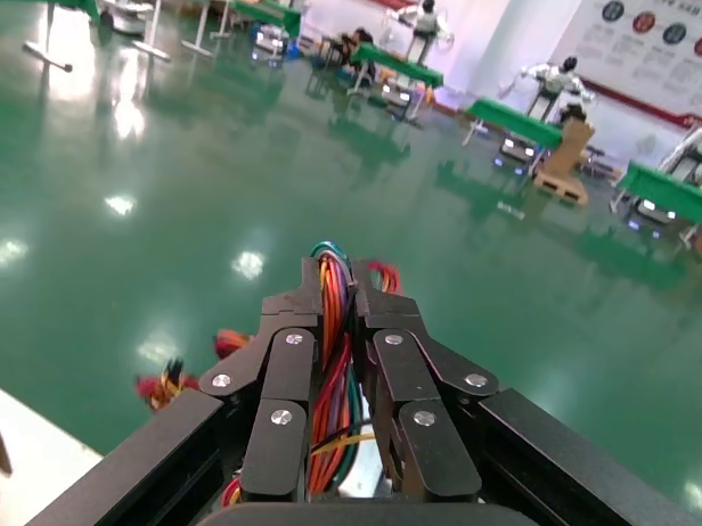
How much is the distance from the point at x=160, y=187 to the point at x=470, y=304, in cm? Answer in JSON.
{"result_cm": 185.3}
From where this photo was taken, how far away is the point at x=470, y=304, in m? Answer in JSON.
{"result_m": 2.885}
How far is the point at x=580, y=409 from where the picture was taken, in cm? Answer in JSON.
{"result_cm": 244.4}
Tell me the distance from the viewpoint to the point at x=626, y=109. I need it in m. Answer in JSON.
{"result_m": 7.387}
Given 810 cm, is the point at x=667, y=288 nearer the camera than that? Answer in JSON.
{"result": true}
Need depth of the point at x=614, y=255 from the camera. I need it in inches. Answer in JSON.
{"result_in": 172.8}
